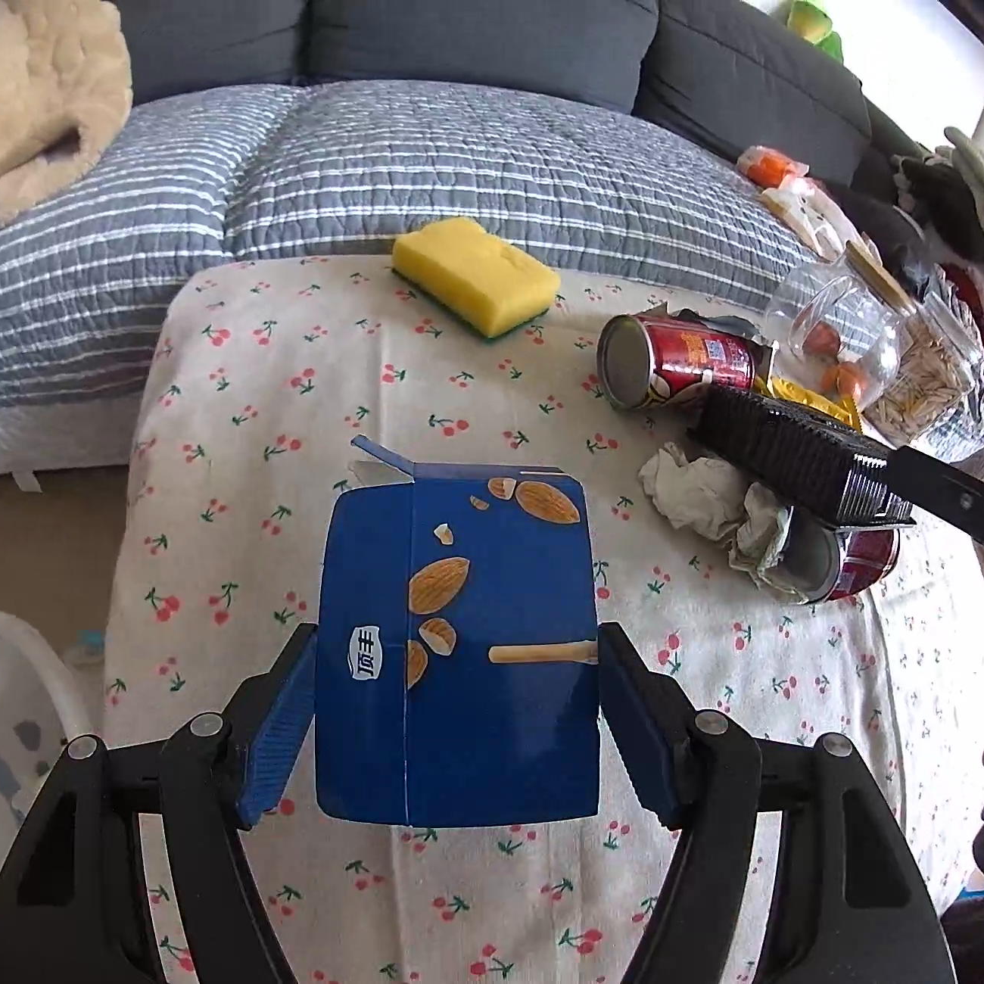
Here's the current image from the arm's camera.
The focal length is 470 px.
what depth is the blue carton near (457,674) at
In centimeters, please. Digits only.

10.2

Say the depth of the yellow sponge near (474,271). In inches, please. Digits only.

9.0

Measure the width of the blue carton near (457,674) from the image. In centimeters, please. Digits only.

6.7

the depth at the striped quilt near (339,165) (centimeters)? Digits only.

26.5

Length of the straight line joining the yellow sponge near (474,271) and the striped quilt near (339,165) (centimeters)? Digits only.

16.4

